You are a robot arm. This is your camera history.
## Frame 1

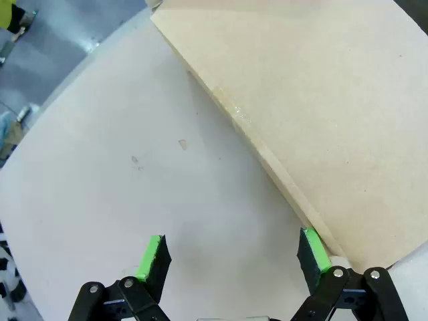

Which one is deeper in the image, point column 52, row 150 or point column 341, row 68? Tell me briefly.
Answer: Point column 52, row 150 is farther.
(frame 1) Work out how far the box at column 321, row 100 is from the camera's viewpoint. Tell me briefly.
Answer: Its depth is about 5.5 inches.
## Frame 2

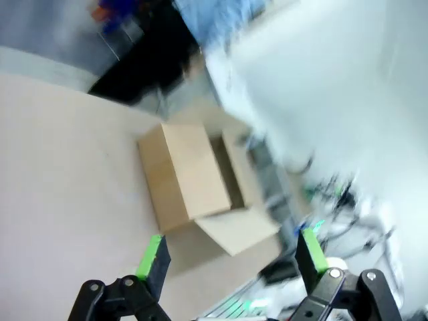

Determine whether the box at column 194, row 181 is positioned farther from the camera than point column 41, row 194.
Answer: Yes
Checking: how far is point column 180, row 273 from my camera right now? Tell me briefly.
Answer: 22.0 inches or so.
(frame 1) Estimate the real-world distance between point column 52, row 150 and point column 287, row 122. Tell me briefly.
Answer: Approximately 12.4 inches.
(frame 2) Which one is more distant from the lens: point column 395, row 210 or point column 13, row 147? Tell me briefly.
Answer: It's point column 395, row 210.
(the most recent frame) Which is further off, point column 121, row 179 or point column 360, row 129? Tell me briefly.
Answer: The farther one is point column 360, row 129.
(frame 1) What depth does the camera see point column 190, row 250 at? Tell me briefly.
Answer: Roughly 9.6 inches from the viewpoint.
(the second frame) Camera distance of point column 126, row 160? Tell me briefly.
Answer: Close to 22.4 inches.
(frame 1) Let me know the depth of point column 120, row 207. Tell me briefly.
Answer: About 10.3 inches.
